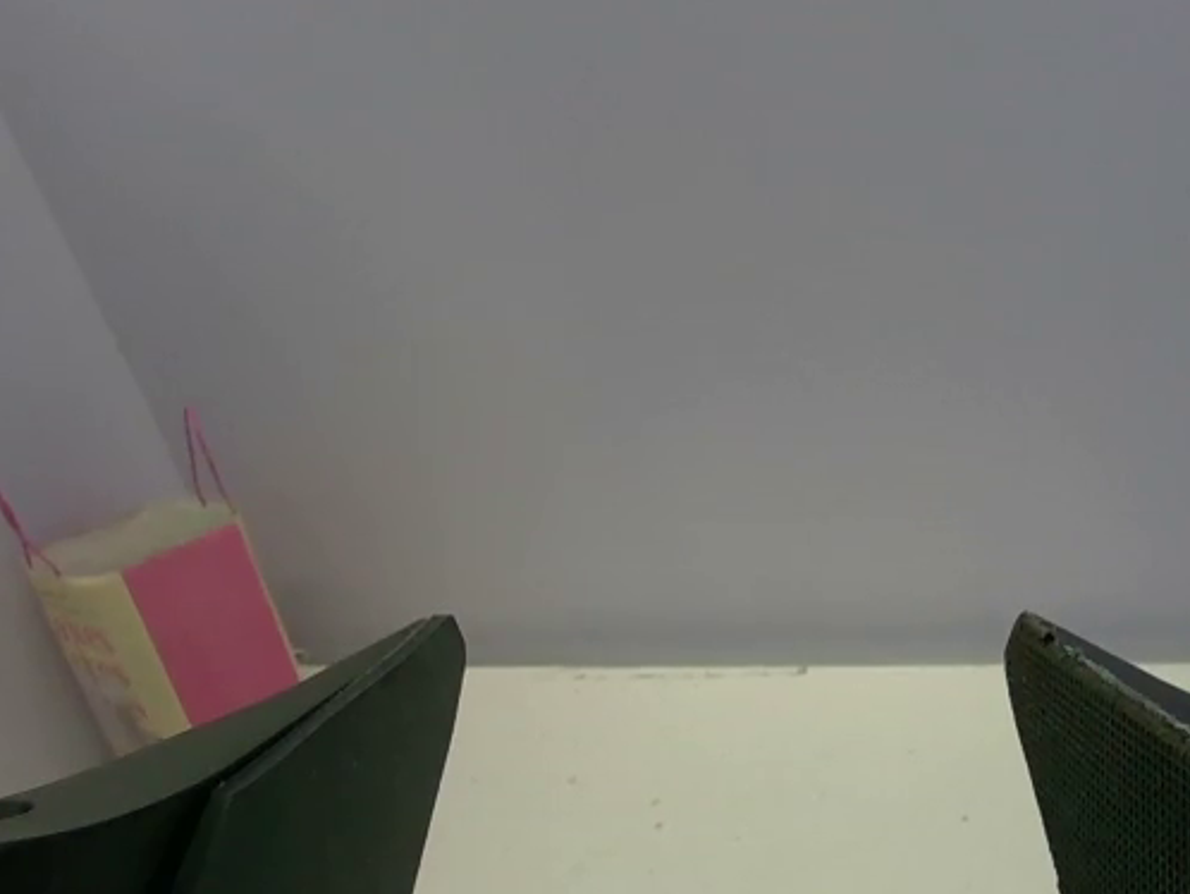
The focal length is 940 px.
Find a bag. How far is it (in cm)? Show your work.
Position in the image: (156, 601)
Opposite edges: (48, 621), (245, 534)
Size in pixels = sqrt((245 - 48)**2 + (621 - 534)**2) = 215 px
Real size ~ 19.6 cm
Depth = focal length * real size / size in pixels = 940 * 19.6 / 215 = 85.7 cm
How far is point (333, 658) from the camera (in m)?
1.139
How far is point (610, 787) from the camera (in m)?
0.827
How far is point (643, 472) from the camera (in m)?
0.909
